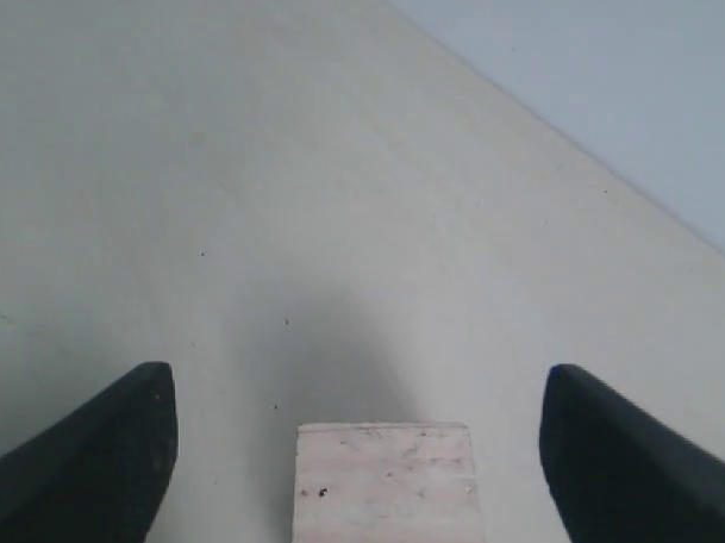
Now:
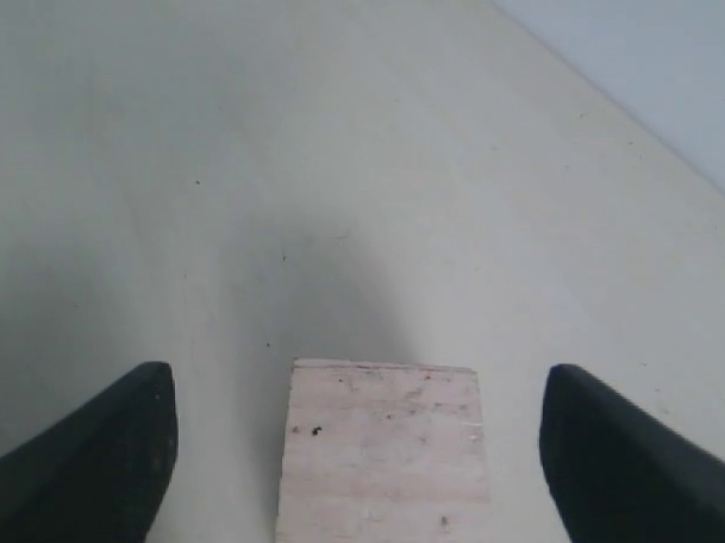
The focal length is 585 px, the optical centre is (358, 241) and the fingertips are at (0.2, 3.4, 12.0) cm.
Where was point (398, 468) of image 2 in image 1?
[400, 524]
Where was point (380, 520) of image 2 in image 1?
out of view
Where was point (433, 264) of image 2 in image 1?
[428, 322]
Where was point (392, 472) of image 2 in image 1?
[394, 527]
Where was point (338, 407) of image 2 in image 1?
[342, 469]
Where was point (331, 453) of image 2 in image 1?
[337, 512]
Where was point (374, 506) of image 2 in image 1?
out of view
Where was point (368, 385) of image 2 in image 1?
[368, 445]
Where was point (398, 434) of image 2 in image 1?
[398, 490]
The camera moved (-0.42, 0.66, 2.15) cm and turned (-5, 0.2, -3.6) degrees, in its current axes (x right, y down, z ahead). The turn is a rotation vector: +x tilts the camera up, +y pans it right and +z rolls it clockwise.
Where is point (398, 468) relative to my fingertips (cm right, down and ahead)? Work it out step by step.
In image 1: (400, 524)
Lens distortion: small
With the camera's turn undone = (400, 524) rotated by (5, -0.2, 3.6) degrees = (381, 465)
Parallax in x = 381 − 398 = -17 px
Pixels from centre = 381 − 358 = 23 px
Depth = (focal length × move right − pixels from centre × move ahead) / parallax = (585 × (-0.42) − 23 × 2.15) / (-17) = (-245.7 − 49.45) / (-17) = -295.15 / (-17) = 17.4 cm
Right of the camera = (x − centre x) × depth / focal length = (398 − 358) × 17.4 / 585 = 1.2 cm
Down from the camera = (y − centre y) × depth / focal length = (468 − 241) × 17.4 / 585 = 6.8 cm
From the fingertips = (right, down, depth) − fingertips = (1.2, 6.8, 17.4) − (0.2, 3.4, 12.0) = (1.0, 3.4, 5.4) cm
Between the fingers? no
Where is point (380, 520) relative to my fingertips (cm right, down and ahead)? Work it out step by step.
In image 1: out of view, so can't triangulate
Depth ≈ 16.4 cm
Right of the camera = (x − centre x) × depth / focal length = (380 − 358) × 16.4 / 585 = 0.6 cm
Down from the camera = (y − centre y) × depth / focal length = (520 − 241) × 16.4 / 585 = 7.8 cm
From the fingertips = (right, down, depth) − fingertips = (0.6, 7.8, 16.4) − (0.2, 3.4, 12.0) = (0.4, 4.4, 4.4) cm
Between the fingers? no
